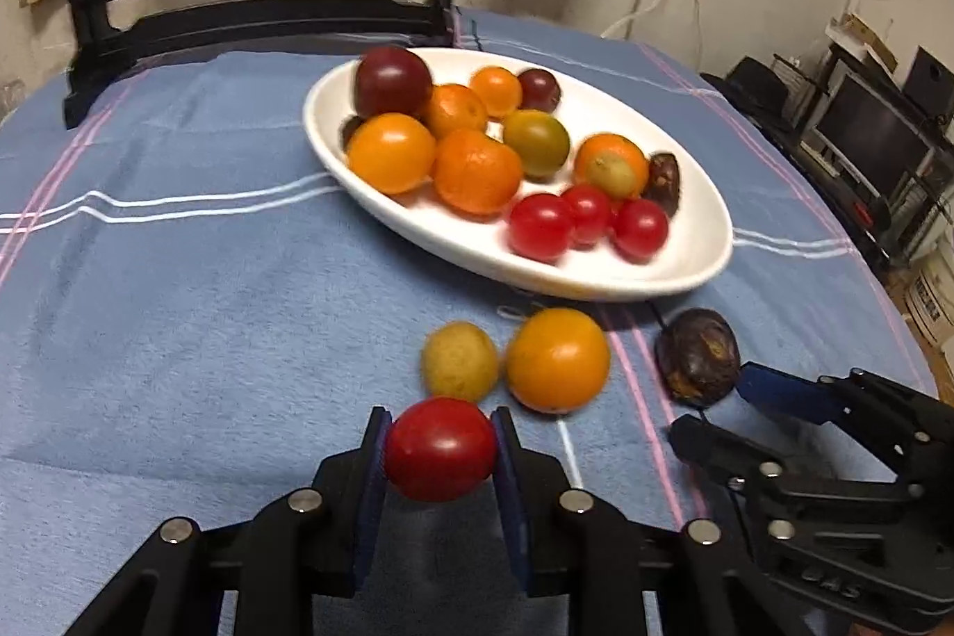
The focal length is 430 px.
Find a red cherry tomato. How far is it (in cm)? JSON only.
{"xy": [438, 449], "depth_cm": 10.0}
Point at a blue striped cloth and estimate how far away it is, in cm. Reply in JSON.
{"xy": [145, 314], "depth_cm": 14.5}
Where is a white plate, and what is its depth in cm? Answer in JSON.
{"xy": [701, 239], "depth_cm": 20.7}
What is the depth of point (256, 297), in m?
0.160
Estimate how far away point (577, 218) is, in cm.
18.4
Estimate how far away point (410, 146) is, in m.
0.169
